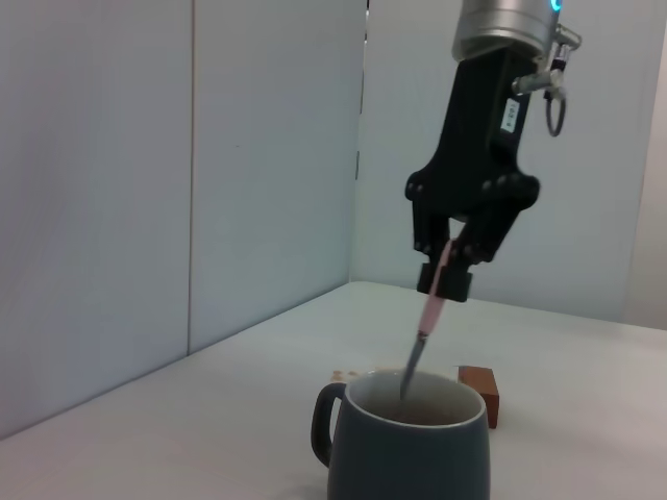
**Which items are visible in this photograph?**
Robotic arm, mug, pink and grey utensil, brown block

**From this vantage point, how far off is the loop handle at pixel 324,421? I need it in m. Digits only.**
0.42

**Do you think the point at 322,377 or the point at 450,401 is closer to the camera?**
point at 450,401

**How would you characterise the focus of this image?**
Somewhat soft, with slight blur

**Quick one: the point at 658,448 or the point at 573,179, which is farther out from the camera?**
point at 573,179

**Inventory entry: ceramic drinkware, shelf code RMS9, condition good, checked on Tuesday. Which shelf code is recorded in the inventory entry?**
RMS9

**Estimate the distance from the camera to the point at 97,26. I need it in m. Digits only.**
0.50

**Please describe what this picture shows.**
A robotic arm with a black gripper holds a pink and grey utensil in a dark grey mug on a white surface, with a small brown block behind the mug.

